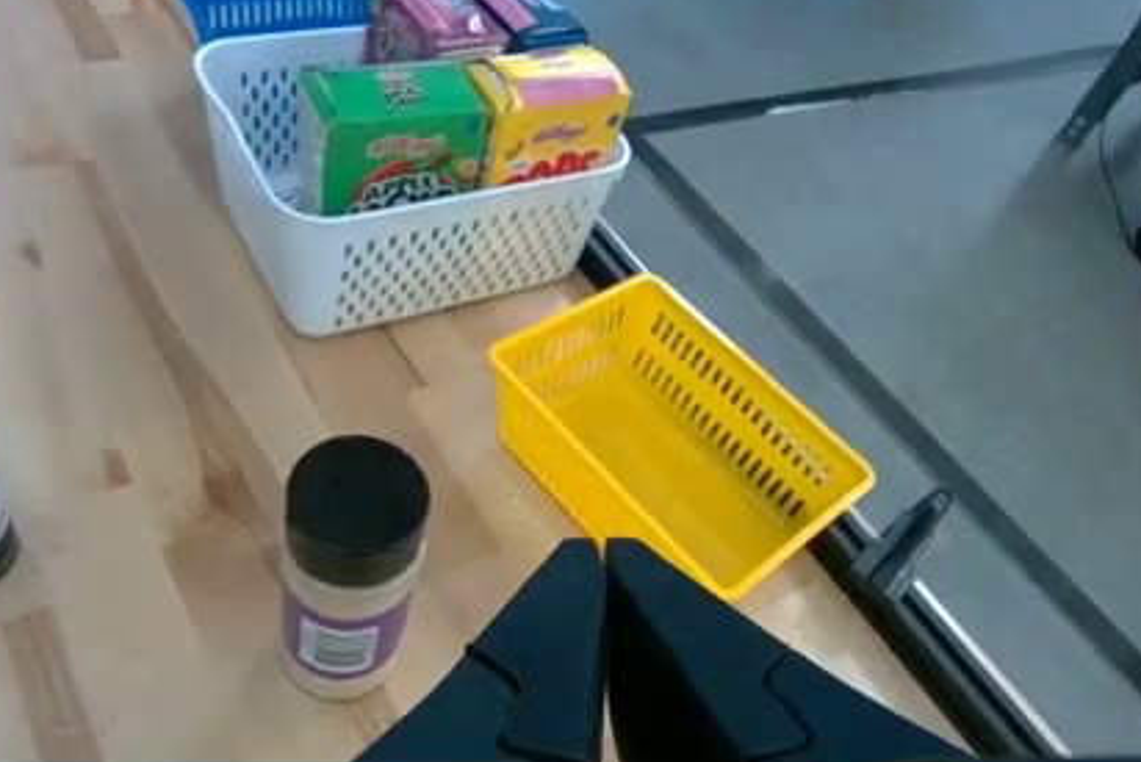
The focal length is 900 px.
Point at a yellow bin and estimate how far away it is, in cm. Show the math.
Position in the image: (690, 464)
Edges: (535, 325), (790, 552)
Apparent size = sqrt((790 - 535)**2 + (552 - 325)**2) = 341 px
Real size ~ 16.0 cm
Distance from the camera = focal length * real size / apparent size = 900 * 16.0 / 341 = 42.2 cm
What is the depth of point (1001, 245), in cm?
217.2
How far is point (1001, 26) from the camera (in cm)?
297.9
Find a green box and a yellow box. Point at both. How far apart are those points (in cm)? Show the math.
Green box: pixel (394, 117), depth ~ 37.6 cm
Yellow box: pixel (555, 90), depth ~ 41.0 cm
Gap across the image ~ 7.2 cm
Depth gap = 41.0 - 37.6 = 3.4 cm
Straight-line distance = sqrt(gap across the image**2 + depth gap**2) = sqrt(7.2**2 + 3.4**2) = 8.0 cm
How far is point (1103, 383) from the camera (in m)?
1.918
